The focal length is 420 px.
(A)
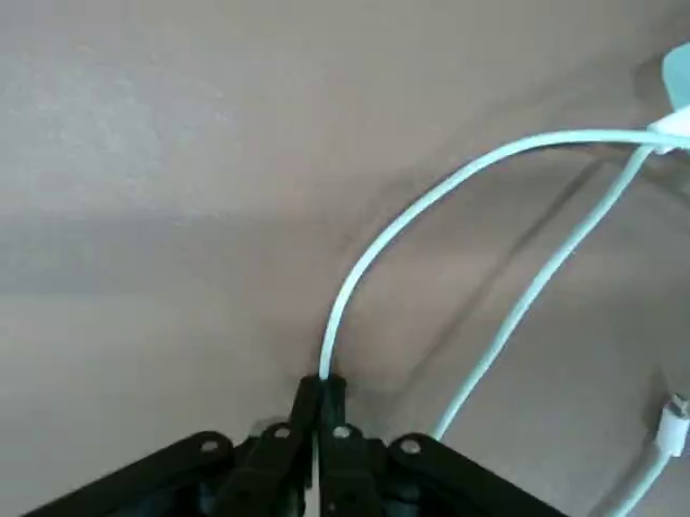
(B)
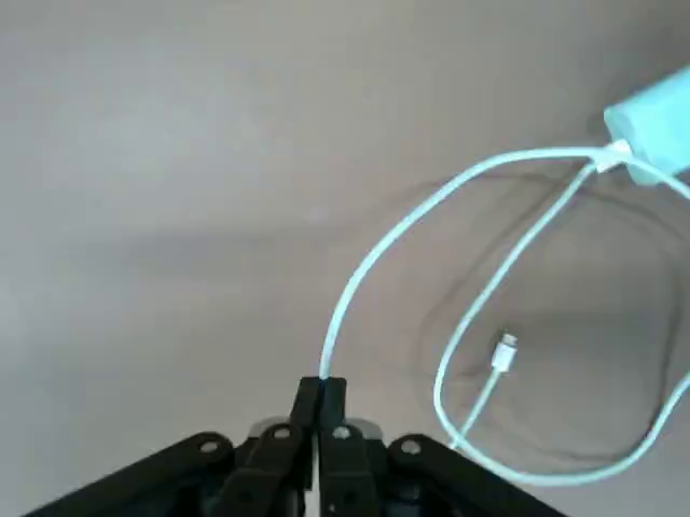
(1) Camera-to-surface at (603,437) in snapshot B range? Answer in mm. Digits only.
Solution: 259
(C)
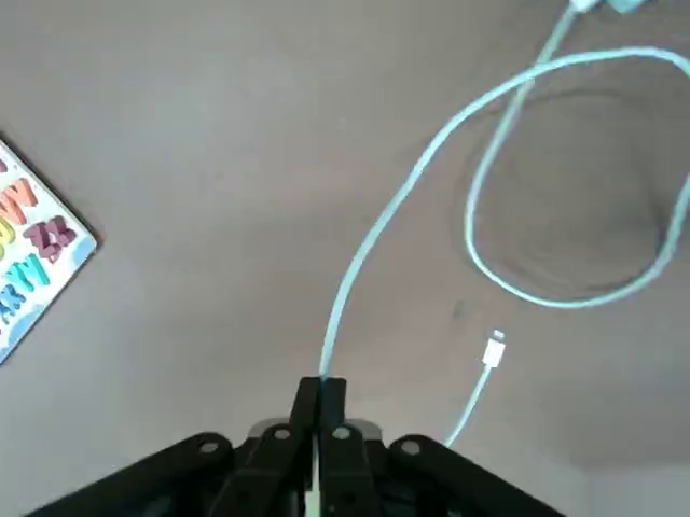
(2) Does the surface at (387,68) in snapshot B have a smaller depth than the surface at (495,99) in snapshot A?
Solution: no
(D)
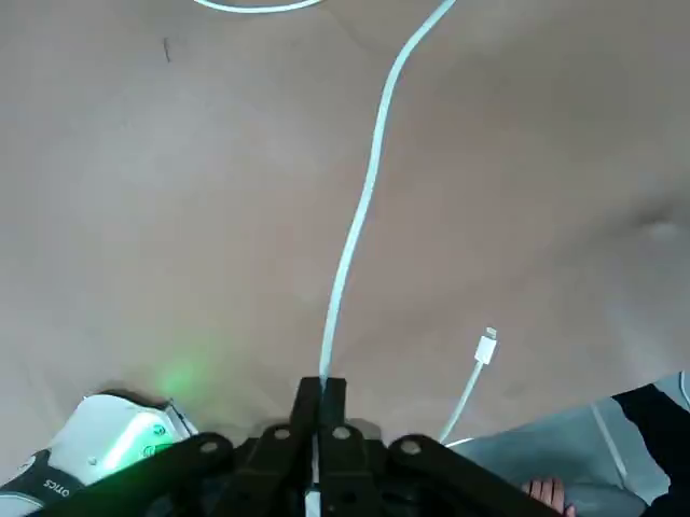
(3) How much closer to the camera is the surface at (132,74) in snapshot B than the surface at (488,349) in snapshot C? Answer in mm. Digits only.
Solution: 83
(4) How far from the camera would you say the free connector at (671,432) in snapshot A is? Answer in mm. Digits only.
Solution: 160
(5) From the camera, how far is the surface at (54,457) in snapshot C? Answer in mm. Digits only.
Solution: 574
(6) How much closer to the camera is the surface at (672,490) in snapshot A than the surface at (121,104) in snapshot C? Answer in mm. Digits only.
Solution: 173
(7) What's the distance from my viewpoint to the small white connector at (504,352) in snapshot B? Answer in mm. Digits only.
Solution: 255
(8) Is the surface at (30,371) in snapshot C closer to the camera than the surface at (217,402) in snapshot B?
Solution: no
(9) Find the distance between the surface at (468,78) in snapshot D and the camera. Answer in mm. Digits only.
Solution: 340
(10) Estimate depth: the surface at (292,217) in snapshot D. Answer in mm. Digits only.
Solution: 418
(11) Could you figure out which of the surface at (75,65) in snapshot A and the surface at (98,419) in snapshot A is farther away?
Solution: surface at (98,419) in snapshot A
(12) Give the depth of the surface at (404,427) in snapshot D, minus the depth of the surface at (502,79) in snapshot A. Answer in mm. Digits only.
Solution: 350
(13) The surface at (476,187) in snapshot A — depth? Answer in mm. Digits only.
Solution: 147
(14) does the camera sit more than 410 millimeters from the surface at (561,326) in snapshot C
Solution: no
